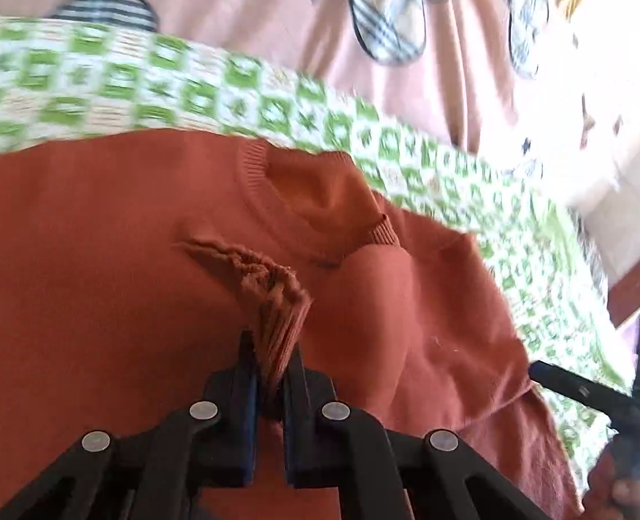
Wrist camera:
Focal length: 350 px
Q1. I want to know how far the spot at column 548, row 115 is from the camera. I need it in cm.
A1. The camera is 60.6 centimeters from the spot at column 548, row 115.

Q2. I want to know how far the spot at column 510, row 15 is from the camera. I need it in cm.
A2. The camera is 40.9 centimeters from the spot at column 510, row 15.

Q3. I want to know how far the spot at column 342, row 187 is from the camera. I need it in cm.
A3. The camera is 30.9 centimeters from the spot at column 342, row 187.

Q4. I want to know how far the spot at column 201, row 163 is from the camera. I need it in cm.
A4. The camera is 24.5 centimeters from the spot at column 201, row 163.

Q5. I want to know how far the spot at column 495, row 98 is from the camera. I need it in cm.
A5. The camera is 51.7 centimeters from the spot at column 495, row 98.

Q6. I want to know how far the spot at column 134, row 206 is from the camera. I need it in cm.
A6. The camera is 19.6 centimeters from the spot at column 134, row 206.

